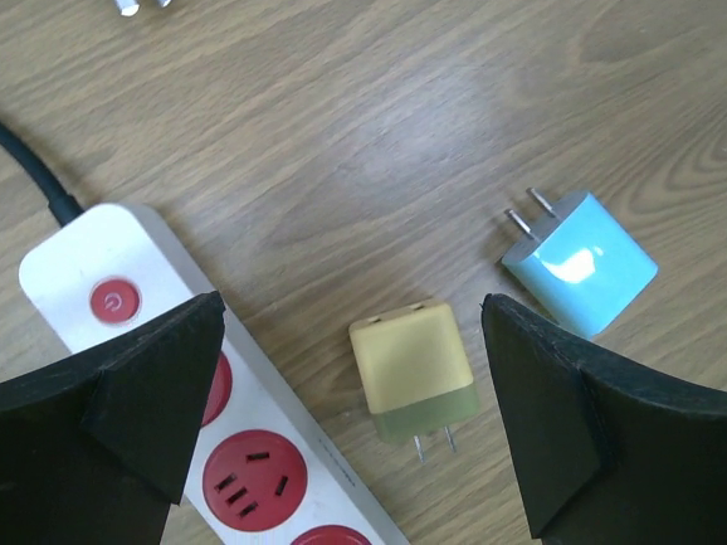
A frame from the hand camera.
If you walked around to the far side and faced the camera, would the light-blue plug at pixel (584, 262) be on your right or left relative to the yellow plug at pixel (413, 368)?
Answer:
Left
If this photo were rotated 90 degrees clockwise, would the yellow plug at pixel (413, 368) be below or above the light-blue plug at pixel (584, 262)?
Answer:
Above
